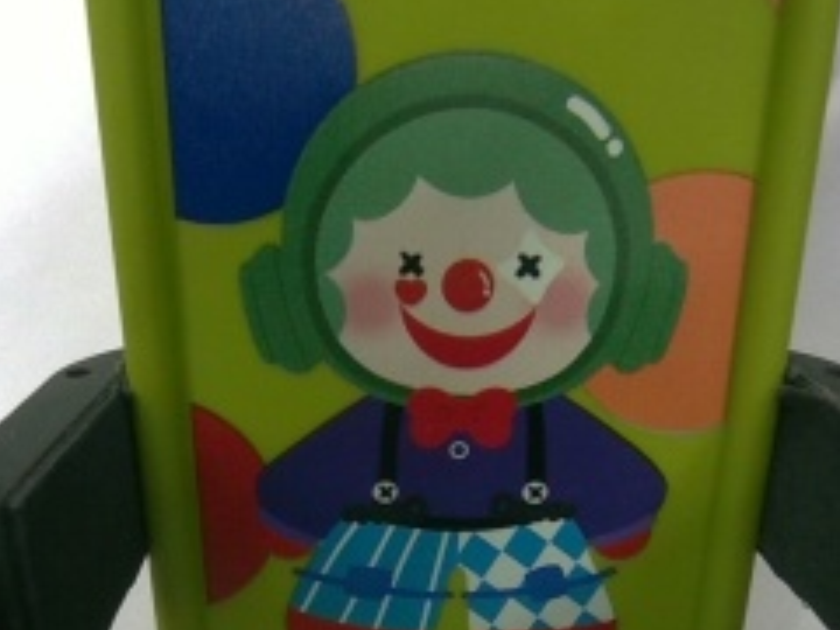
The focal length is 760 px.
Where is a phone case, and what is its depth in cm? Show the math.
Pixel: (463, 117)
Endpoints: (127, 334), (785, 334)
Size in the image = 785 - 127 = 658 px
True size: about 6.9 cm
Distance from the camera = focal length * true size / size in the image = 760 * 6.9 / 658 = 8.0 cm
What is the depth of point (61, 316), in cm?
18.7
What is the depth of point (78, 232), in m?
0.20
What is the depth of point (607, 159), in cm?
7.5
